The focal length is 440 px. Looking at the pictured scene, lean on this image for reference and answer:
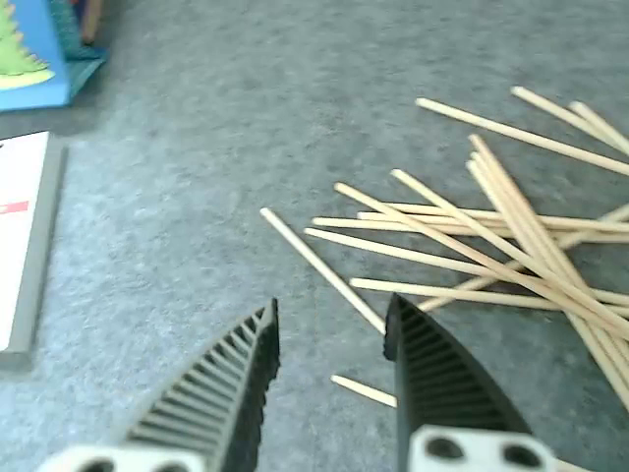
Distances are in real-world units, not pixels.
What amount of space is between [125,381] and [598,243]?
320 mm

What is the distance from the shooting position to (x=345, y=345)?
28.1 centimetres

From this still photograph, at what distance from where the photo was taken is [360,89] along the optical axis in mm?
336

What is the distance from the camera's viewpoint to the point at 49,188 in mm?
379

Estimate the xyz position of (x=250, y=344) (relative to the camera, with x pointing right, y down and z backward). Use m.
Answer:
(-0.015, 0.027, -0.110)

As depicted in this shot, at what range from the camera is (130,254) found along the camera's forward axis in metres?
0.348

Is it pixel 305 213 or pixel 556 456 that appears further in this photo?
pixel 305 213

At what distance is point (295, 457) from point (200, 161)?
0.747 feet

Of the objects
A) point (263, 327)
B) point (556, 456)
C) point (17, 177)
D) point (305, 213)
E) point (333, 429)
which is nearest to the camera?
point (263, 327)

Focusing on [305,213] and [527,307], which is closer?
[527,307]

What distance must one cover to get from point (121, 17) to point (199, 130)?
0.172 metres

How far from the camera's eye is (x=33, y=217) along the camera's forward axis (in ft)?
1.189

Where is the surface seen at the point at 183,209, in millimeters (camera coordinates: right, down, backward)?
(-101, -21, -347)

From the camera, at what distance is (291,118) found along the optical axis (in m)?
0.345

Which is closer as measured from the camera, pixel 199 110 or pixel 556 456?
pixel 556 456

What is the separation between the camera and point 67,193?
1.265 feet

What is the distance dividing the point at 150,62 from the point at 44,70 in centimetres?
8.8

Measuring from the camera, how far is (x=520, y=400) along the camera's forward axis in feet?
0.805

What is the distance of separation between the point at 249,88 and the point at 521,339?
27.4 cm

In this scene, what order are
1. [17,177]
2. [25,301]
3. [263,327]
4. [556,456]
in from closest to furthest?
[263,327] → [556,456] → [25,301] → [17,177]

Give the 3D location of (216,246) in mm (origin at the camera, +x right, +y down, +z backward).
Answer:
(-71, 7, -329)

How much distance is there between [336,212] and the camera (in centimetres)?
31.0

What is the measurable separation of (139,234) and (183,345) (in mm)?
99
